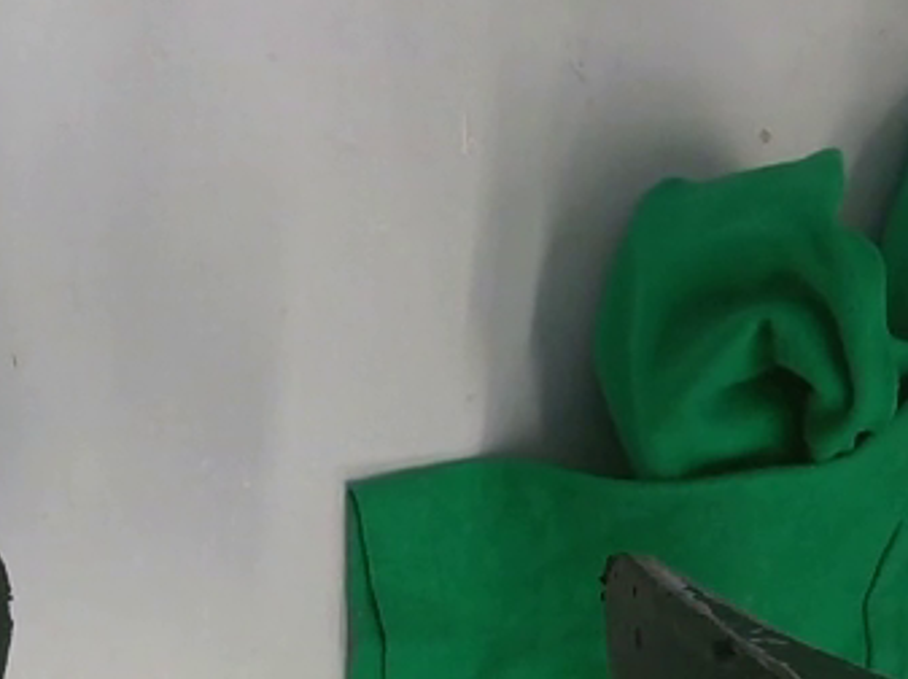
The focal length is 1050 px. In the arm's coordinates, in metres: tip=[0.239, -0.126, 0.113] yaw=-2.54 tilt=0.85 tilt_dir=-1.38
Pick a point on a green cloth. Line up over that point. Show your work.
Green cloth: pixel (893, 440)
Going straight down, the gripper lands at: (116, 476)
Error right in the image: about 0.233 m
Error up in the image: about -0.001 m
Image right, in the arm's axes = (cos(yaw), sin(yaw)) = (cos(-2.54), sin(-2.54)) = (-0.824, -0.566)
Image up, in the arm's axes = (-sin(yaw), cos(yaw)) = (0.566, -0.824)
Move = error right * image right + error up * image up = 0.233 * (-0.824, -0.566) + (-0.001) * (0.566, -0.824) = (-0.193, -0.131) m
New position = tip + move = (0.239, -0.126) + (-0.193, -0.131) = (0.046, -0.257) m
Length of the move = sqrt((-0.193)^2 + (-0.131)^2) = 0.233 m
Lined up to begin with (within 0.02 m)? 0.233 >= 0.02, so no
